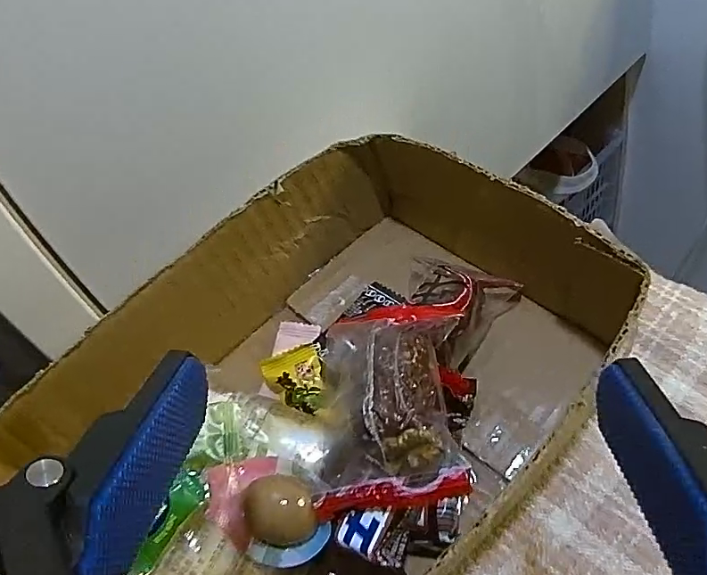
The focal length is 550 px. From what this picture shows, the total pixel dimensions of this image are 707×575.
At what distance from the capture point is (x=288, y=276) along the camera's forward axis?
28.9cm

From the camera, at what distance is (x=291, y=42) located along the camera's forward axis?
11.05 inches

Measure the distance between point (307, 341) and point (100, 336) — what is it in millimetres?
100

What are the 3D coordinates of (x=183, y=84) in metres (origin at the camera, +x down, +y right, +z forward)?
(-0.100, -0.088, 0.255)

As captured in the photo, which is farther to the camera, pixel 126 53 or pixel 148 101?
pixel 148 101

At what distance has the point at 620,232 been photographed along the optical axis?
826mm

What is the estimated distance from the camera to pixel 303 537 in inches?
6.95

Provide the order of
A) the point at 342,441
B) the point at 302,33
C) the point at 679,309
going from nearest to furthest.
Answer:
the point at 342,441 < the point at 679,309 < the point at 302,33

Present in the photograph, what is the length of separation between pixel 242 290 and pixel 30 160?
0.125 meters

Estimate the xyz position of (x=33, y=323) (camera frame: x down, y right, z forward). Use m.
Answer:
(0.024, -0.170, 0.257)

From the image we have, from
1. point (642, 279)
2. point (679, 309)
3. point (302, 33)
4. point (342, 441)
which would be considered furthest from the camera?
point (302, 33)

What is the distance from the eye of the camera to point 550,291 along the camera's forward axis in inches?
9.44

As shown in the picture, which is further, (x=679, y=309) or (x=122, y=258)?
(x=122, y=258)

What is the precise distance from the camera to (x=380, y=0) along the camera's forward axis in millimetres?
300

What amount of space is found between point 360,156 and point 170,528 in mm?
199

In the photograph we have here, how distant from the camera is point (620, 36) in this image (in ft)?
1.639

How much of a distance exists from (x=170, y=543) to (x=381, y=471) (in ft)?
0.289

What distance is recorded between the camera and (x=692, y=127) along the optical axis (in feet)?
1.900

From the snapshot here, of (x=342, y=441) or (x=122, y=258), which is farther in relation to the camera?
(x=122, y=258)

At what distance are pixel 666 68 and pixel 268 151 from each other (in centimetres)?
52.8

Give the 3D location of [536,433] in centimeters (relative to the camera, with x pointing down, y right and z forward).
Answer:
(6.3, 7.4, 21.5)

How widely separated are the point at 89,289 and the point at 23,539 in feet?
0.791

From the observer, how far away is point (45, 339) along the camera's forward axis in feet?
0.872
